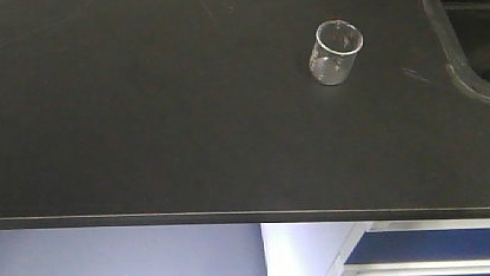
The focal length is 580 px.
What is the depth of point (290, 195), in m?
0.565
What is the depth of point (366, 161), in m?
0.592
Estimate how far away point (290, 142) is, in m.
0.598
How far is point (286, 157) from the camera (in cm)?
58.5
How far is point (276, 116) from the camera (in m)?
0.619
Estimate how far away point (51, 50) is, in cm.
67.7
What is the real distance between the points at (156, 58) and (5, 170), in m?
0.207
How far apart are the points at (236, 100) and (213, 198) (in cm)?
11.8
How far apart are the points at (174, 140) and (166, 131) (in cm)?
1.4
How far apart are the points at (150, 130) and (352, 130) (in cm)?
21.1
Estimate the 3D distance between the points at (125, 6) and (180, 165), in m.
0.234
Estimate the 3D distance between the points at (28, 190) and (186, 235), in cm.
83.7
